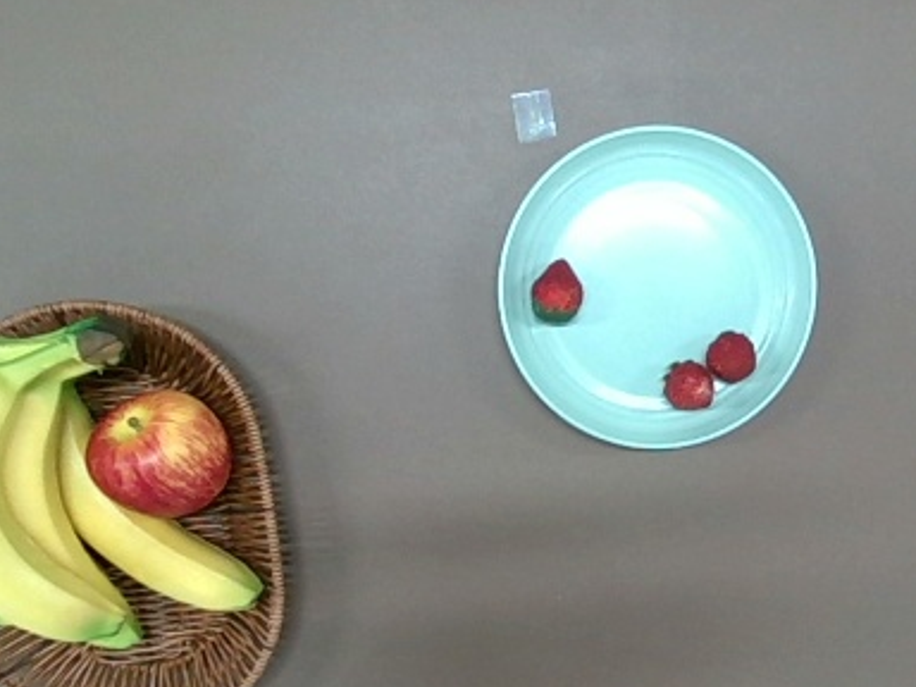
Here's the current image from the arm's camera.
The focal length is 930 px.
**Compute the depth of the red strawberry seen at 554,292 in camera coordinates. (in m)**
0.558 meters

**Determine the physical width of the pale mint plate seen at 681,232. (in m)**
0.197 meters

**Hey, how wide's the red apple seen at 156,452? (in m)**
0.077 meters

